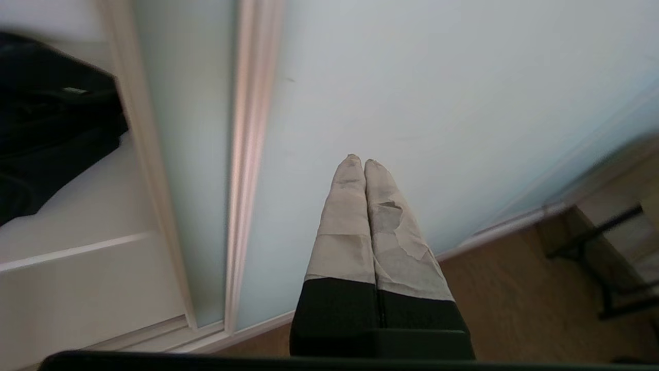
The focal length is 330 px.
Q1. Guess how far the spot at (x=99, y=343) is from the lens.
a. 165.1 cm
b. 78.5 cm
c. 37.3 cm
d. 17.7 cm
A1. b

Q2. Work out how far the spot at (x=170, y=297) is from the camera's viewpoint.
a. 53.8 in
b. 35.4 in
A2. b

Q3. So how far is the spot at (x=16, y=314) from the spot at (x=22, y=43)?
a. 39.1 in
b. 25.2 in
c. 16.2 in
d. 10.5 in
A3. b

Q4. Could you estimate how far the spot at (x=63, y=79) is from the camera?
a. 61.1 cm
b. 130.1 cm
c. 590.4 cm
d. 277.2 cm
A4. a

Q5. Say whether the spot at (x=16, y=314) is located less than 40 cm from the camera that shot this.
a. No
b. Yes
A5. a

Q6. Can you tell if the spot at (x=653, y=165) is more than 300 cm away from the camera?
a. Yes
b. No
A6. b

